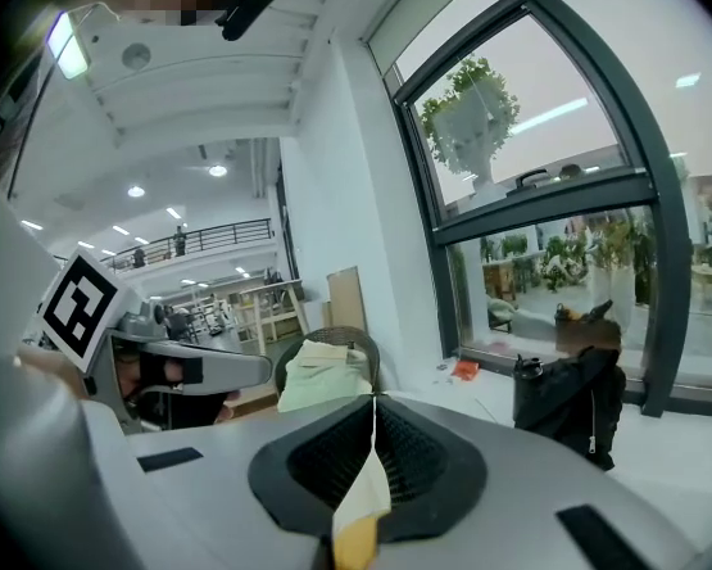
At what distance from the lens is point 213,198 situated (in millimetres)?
5694

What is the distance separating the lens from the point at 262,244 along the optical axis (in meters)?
6.685

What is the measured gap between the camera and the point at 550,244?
51.0 centimetres

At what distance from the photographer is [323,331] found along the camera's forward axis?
1123mm

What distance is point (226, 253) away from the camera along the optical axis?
6.233 metres

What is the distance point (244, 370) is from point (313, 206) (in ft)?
5.927

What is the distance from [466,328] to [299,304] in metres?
1.524

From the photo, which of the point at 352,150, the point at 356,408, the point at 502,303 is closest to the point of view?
the point at 356,408

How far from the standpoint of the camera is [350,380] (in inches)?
28.77

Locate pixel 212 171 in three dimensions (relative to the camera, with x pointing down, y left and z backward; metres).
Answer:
(-3.634, 4.587, -5.002)

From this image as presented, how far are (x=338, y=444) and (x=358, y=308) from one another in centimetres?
112.6

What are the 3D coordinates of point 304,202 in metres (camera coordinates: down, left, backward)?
(-0.902, 0.565, -2.016)

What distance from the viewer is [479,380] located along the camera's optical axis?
0.679 metres

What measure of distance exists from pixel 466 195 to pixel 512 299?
0.518 m

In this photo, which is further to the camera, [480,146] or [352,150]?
[352,150]

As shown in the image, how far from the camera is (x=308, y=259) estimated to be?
2.346m

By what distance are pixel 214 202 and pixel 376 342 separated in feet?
24.865

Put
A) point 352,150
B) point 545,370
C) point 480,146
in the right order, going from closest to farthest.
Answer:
point 545,370, point 480,146, point 352,150

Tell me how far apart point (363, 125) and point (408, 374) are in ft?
4.029

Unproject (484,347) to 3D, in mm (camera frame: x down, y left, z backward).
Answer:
(319, -666, -844)

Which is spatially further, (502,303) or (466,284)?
(466,284)

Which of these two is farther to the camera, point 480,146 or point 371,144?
point 371,144

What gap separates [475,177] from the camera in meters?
0.690
